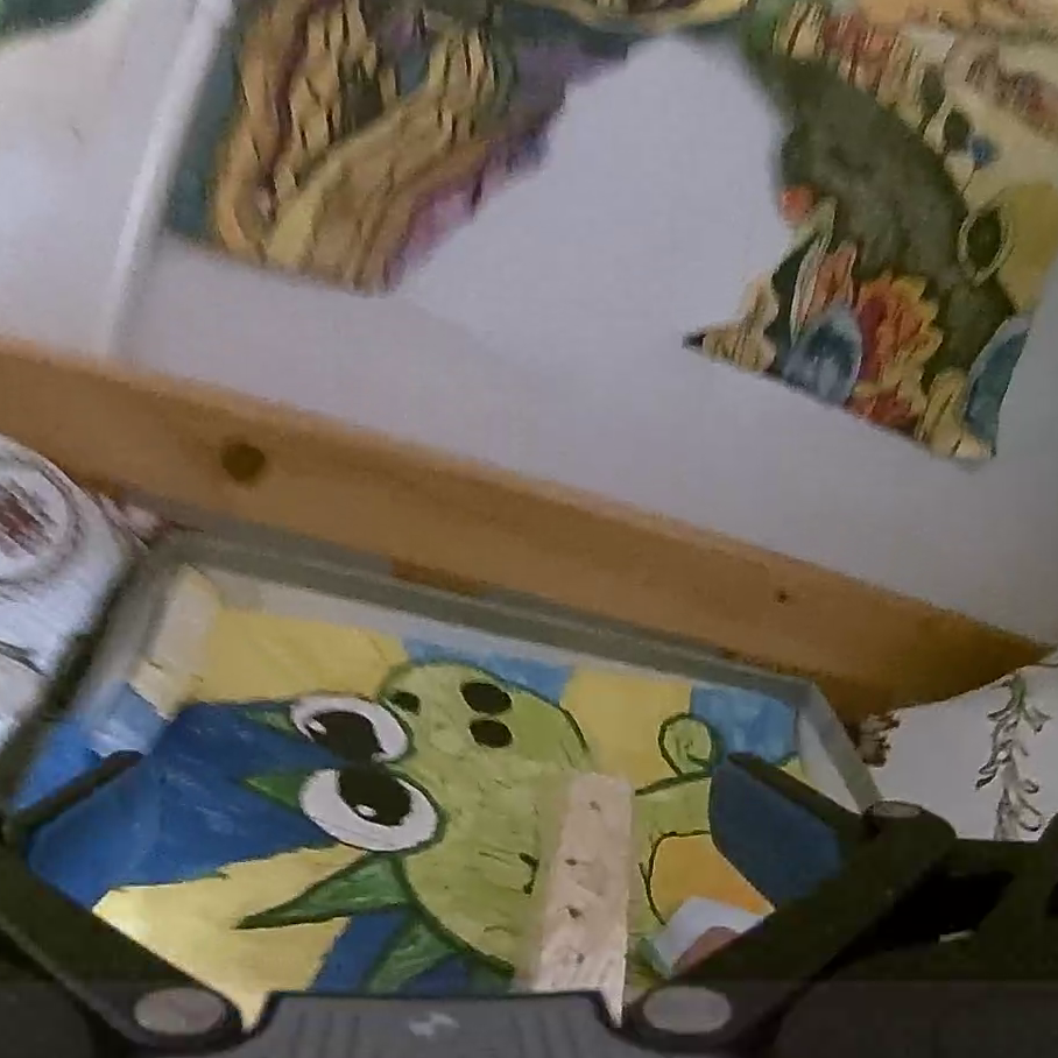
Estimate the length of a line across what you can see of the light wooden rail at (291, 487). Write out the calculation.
Physical span ≈ 5.5 cm
Endpoints: (279, 529), (312, 417)
Span in pixels = √((312 − 279)² + (529 − 417)²) = 117 px
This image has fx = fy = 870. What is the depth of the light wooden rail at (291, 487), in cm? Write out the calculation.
Distance from the camera = focal length × physical span / span in pixels = 870 × 5.5 / 117 = 40.9 cm
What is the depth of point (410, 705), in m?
0.39
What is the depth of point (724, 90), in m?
0.41
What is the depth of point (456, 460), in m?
0.40
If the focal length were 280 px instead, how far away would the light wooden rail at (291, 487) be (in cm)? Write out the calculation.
Distance from the camera = focal length × physical span / span in pixels = 280 × 5.5 / 117 = 13.2 cm
